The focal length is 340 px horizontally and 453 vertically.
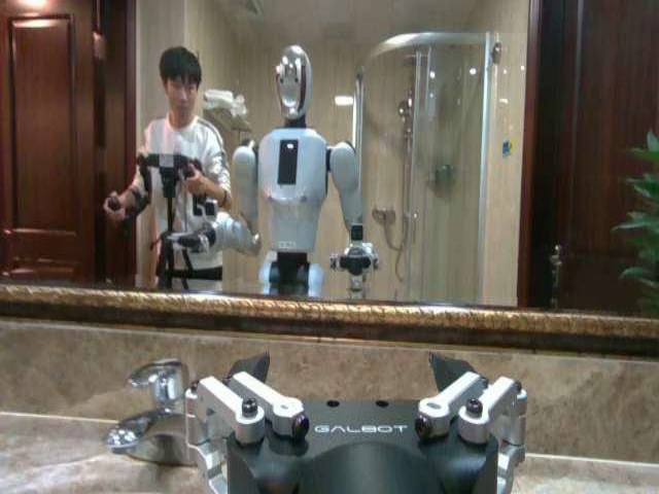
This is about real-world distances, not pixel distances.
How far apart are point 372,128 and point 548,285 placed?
1744mm

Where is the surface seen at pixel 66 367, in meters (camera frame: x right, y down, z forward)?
(-0.463, 0.154, 0.576)

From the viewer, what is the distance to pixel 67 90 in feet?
6.289

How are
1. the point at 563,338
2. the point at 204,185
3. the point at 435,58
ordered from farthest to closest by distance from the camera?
the point at 435,58, the point at 204,185, the point at 563,338

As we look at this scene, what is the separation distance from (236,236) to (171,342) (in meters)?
0.745

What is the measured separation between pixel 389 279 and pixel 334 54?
152.0 centimetres

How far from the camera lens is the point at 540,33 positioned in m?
1.547

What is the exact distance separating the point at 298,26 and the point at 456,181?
5.128ft

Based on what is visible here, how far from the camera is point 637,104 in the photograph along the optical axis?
112.7 cm

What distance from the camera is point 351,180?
4.348ft

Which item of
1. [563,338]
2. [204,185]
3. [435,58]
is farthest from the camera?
[435,58]

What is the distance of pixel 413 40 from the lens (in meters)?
2.170

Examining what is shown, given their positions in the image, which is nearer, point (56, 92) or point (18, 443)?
point (18, 443)

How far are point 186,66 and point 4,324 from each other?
4.307 ft

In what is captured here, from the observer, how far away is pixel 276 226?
1.273m

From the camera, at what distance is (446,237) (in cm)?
268.9

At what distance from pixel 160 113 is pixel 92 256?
0.749 metres

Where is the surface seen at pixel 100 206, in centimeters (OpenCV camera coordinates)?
(-136.0, -19.1, 194.3)

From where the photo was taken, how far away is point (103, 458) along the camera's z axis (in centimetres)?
48.8

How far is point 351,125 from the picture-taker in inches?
113.99

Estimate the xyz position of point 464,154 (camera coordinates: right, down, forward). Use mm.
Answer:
(982, -533, 2492)

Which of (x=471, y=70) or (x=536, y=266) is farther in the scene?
(x=471, y=70)
